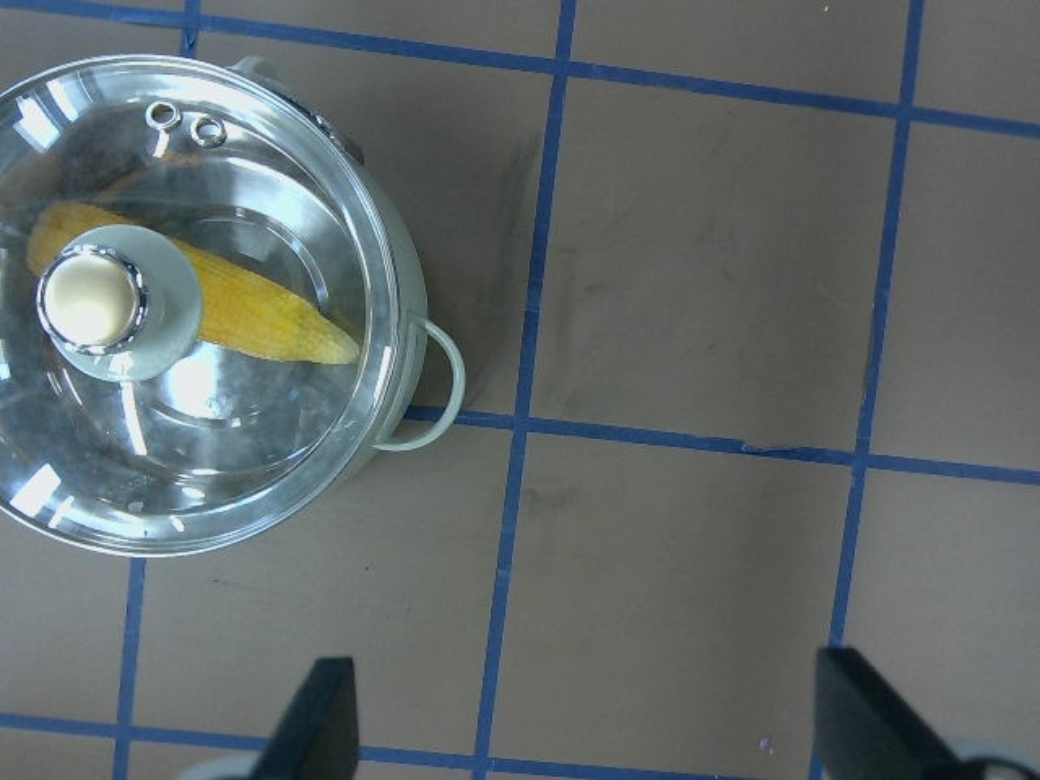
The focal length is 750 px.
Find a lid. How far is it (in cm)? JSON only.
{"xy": [246, 424], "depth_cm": 42.8}
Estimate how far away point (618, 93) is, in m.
0.501
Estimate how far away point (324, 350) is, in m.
0.420
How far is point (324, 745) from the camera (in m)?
0.122
